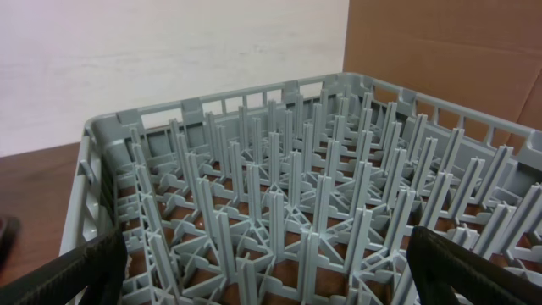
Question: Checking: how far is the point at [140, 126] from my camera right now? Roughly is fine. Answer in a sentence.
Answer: From where the picture was taken, the point at [140, 126] is about 42 cm away.

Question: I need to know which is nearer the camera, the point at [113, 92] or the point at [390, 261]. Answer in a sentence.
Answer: Comparing how far the point at [113, 92] and the point at [390, 261] are from the camera, the nearer is the point at [390, 261].

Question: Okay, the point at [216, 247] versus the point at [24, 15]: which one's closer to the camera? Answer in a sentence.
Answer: Of the point at [216, 247] and the point at [24, 15], nearest the camera position is the point at [216, 247].

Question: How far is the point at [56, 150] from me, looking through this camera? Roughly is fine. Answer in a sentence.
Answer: The point at [56, 150] lies at roughly 51 cm from the camera.

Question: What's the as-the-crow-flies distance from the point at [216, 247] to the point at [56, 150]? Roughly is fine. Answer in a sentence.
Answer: The actual distance between the point at [216, 247] and the point at [56, 150] is close to 42 cm.

